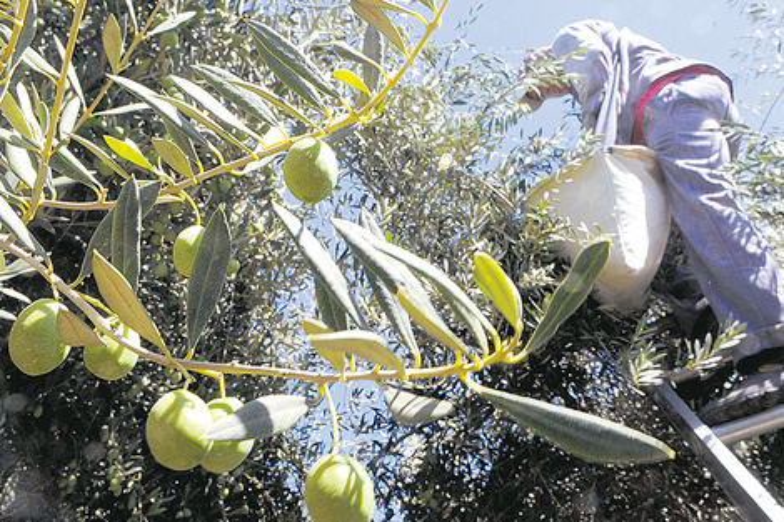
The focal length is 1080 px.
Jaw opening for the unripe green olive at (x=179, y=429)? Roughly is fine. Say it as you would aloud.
two centimetres
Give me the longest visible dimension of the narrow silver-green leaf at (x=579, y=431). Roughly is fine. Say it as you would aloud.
six centimetres
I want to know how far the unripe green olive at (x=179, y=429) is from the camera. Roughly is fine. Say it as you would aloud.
thirty-three centimetres
